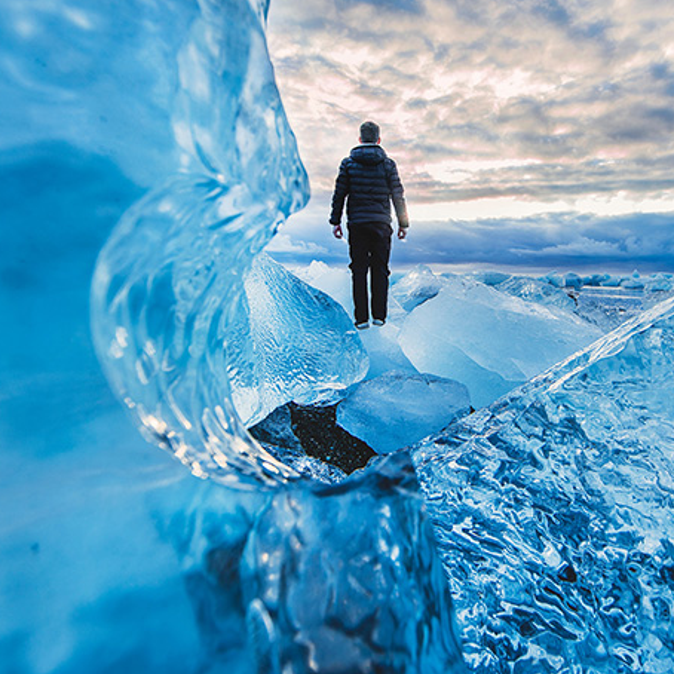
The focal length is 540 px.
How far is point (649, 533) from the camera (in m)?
1.481
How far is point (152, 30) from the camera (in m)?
1.229
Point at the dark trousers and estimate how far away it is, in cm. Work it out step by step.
Position in the image: (370, 262)
Edges: (365, 321), (370, 223)
Span in pixels = √((370 - 365)² + (321 - 223)²) = 98 px
Actual span ≈ 90.8 cm
Distance from the camera = focal length × actual span / span in pixels = 540 × 90.8 / 98 = 500.3 cm
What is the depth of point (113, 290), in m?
1.209
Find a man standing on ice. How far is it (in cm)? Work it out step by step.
Position in the image: (368, 220)
Edges: (367, 325), (368, 122)
Span in pixels = √((368 - 367)² + (325 - 122)²) = 203 px
Actual span ≈ 185.6 cm
Distance from the camera = focal length × actual span / span in pixels = 540 × 185.6 / 203 = 493.7 cm
